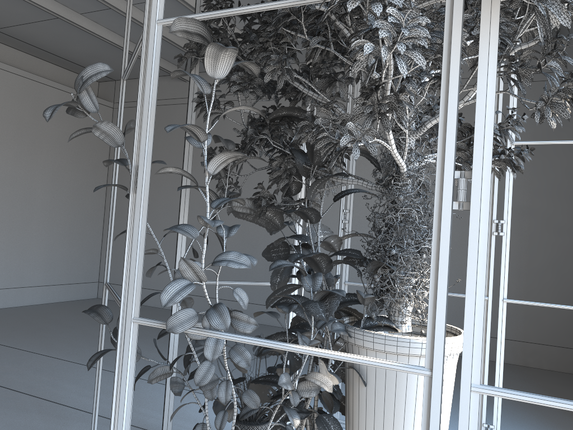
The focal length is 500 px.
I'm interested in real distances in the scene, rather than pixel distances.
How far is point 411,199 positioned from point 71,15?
625 cm

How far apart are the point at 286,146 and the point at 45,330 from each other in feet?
17.8

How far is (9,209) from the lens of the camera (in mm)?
7986

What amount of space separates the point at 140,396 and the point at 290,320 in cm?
188

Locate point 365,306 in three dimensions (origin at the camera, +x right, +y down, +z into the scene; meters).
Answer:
(0.36, 0.42, 2.27)

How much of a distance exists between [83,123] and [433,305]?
9.12m

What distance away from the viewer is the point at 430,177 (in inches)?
281

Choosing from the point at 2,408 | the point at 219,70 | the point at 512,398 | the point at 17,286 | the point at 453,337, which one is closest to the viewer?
the point at 512,398

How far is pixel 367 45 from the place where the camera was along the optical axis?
1381mm

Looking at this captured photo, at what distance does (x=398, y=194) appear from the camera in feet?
7.66

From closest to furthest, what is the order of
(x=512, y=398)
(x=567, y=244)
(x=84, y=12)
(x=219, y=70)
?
(x=512, y=398) → (x=219, y=70) → (x=567, y=244) → (x=84, y=12)

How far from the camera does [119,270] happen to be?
375 inches

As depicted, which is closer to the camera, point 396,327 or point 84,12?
point 396,327

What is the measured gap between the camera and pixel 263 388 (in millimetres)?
2456

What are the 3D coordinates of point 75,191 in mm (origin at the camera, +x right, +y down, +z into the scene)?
(-3886, -428, 9153)

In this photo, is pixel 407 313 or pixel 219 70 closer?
pixel 219 70

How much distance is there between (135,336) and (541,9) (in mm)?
1672

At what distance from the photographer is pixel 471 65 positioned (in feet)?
8.93

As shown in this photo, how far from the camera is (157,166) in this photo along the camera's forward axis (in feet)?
30.5

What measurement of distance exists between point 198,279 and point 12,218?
301 inches

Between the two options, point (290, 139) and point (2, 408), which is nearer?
point (290, 139)

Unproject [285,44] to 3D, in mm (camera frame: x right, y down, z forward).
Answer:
(-6, -763, 2221)

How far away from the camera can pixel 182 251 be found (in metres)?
2.99
